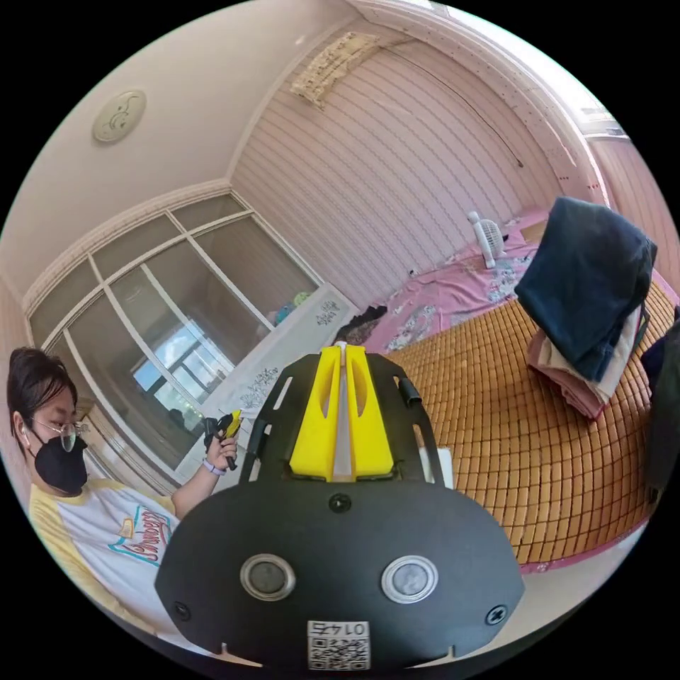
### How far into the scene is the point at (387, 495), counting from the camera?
2 inches

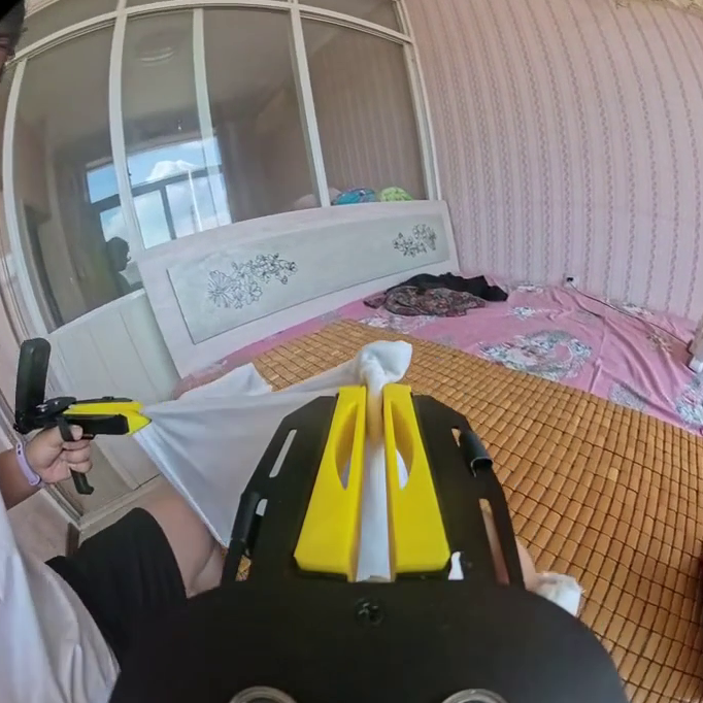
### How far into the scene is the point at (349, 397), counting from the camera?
4 inches

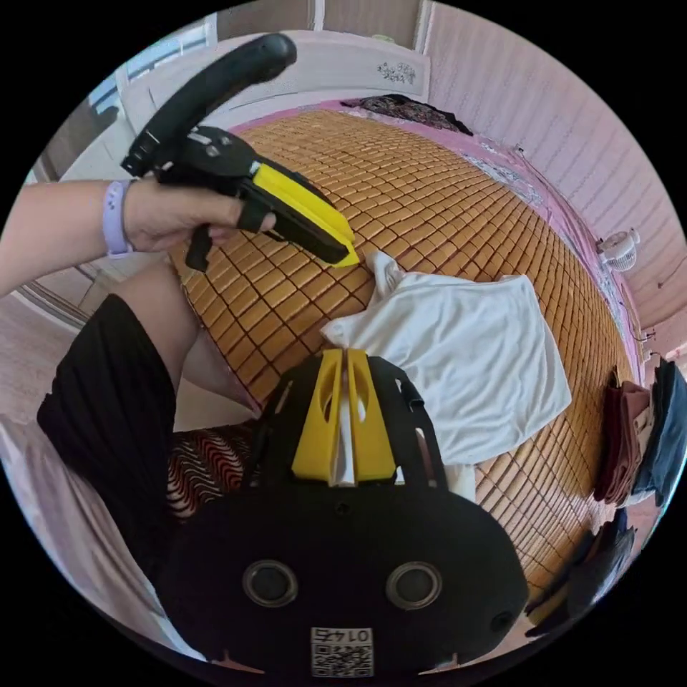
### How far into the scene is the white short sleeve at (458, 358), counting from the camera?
6 inches

